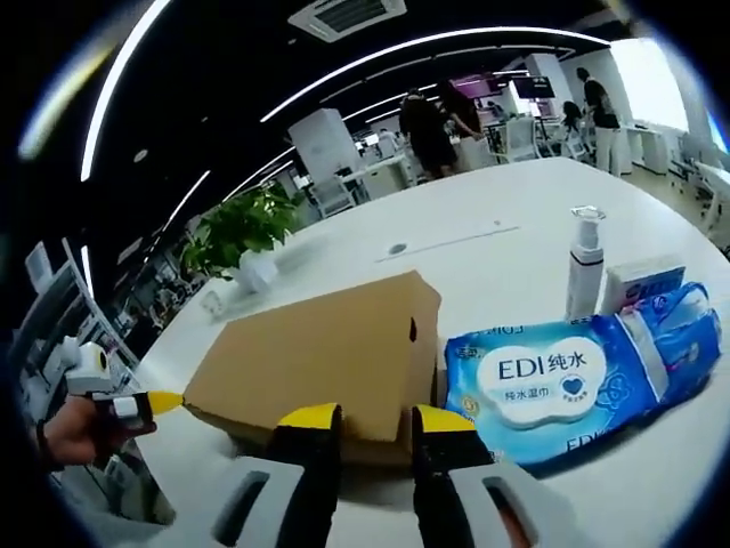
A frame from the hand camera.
Question: What's the depth of the surface at (530, 195) in this frame?
[A] 46.2 cm [B] 101.4 cm
Answer: [A] 46.2 cm

Question: How much further from the lens than the surface at (454, 186) is the surface at (288, 158)?
[A] 103.0 cm [B] 51.2 cm [C] 417.2 cm [D] 207.3 cm
Answer: [C] 417.2 cm

Question: Please estimate how far the surface at (472, 393) lies from the surface at (454, 186).
[A] 333.1 cm [B] 75.5 cm [C] 158.5 cm
Answer: [B] 75.5 cm

Question: how far behind the surface at (298, 404), depth-wise, is the surface at (488, 110)?
[A] 474.7 cm [B] 317.4 cm [C] 212.2 cm [D] 709.9 cm
Answer: [C] 212.2 cm

Question: What distance is there between the surface at (488, 110) and the surface at (298, 404)?
[A] 242.5 cm [B] 162.0 cm [C] 362.8 cm
Answer: [C] 362.8 cm

Question: Judging from the image, how far is the surface at (330, 336) from the surface at (288, 158)?
[A] 982.1 cm [B] 385.5 cm [C] 1567.6 cm [D] 615.3 cm
Answer: [D] 615.3 cm

Question: Report the depth value at the surface at (472, 393).
[A] 30.8 cm [B] 8.1 cm [C] 15.8 cm
Answer: [C] 15.8 cm

